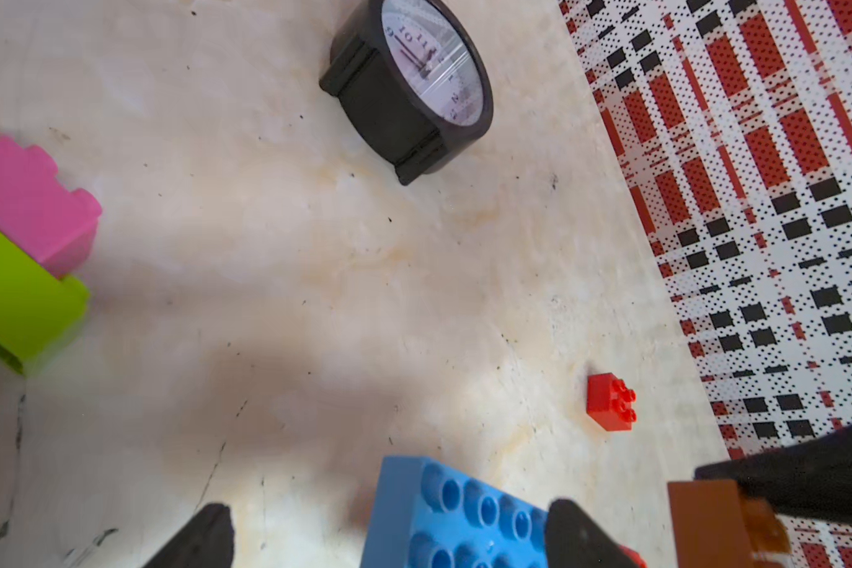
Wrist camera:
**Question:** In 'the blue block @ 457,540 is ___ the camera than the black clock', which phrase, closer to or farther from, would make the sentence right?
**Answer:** Closer to

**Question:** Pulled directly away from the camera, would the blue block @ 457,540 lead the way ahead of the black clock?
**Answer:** No

